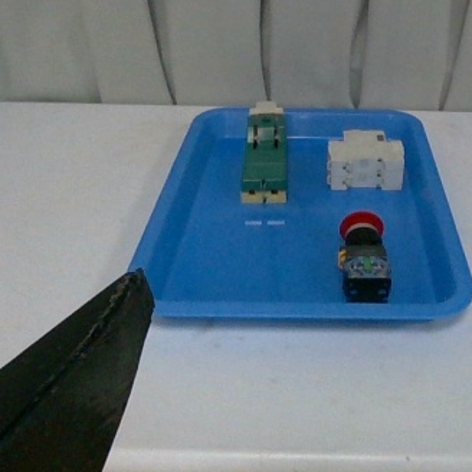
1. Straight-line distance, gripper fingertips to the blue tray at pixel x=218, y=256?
41.1 cm
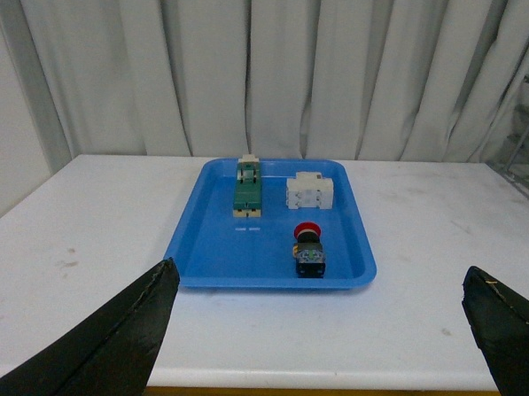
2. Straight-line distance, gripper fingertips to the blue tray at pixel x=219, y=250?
41.1 cm
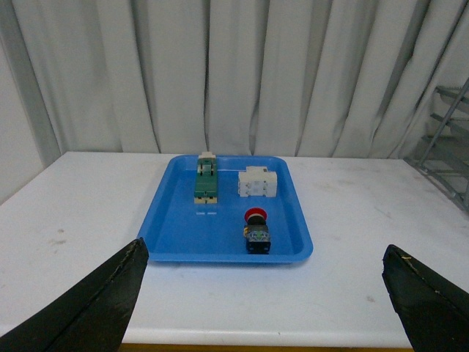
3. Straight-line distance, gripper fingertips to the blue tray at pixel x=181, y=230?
41.0 cm
